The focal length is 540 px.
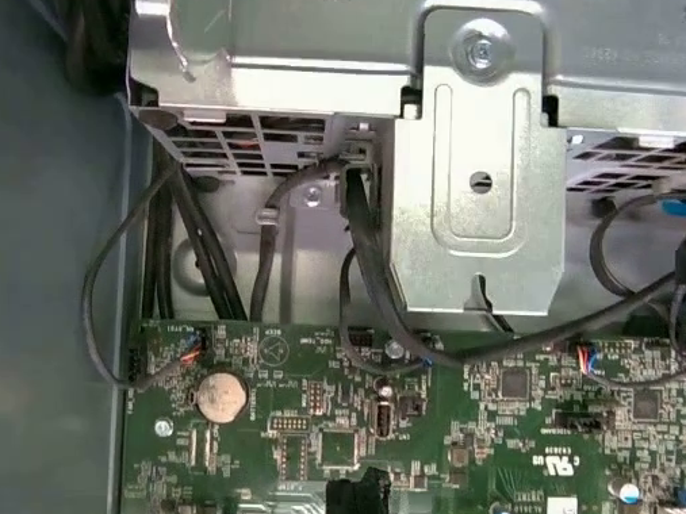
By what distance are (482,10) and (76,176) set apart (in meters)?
0.133

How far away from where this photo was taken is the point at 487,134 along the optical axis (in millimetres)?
150

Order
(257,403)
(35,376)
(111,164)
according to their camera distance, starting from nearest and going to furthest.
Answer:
(35,376), (111,164), (257,403)

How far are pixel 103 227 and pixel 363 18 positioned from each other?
0.117 metres

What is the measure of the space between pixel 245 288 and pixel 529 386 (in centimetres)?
13.0

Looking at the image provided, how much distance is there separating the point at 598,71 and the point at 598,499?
0.581 ft

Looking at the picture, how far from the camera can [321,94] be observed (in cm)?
15.0

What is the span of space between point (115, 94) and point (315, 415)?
150 millimetres

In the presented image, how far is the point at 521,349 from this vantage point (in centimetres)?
22.1

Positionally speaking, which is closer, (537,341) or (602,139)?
(602,139)

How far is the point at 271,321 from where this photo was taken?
237mm

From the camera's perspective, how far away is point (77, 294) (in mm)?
175

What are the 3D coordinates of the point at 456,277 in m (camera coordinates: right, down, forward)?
(0.031, 0.006, 0.146)

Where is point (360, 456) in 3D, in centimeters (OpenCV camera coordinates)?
(0.7, 8.4, 22.2)

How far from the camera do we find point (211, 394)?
213 millimetres

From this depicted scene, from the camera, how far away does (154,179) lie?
0.680 feet

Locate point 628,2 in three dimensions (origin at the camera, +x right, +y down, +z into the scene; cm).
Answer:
(8.0, -7.2, 15.6)

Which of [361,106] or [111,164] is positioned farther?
[111,164]

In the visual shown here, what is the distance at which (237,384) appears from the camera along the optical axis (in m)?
0.214

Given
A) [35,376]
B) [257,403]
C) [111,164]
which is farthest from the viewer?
[257,403]

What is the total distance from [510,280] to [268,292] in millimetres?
121

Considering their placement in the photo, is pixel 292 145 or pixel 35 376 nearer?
pixel 35 376

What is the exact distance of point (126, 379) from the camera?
209mm
